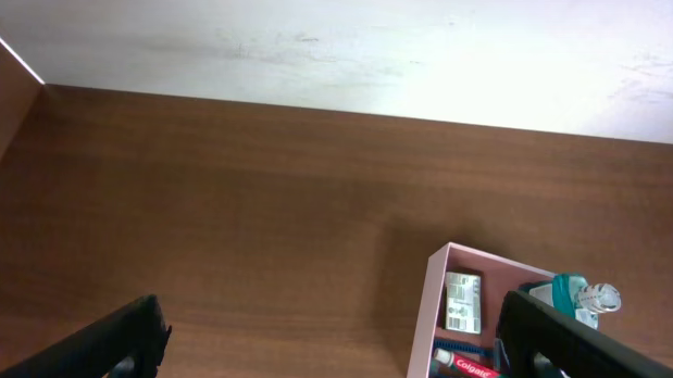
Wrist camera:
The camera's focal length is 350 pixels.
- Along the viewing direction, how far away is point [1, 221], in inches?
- 22.6 inches.
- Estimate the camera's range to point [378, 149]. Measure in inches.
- 26.7 inches.
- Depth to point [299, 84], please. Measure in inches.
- 25.6 inches.
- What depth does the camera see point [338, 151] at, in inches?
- 26.3 inches.
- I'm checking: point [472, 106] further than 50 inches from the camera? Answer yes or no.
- No.
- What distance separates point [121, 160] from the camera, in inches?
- 24.9 inches.
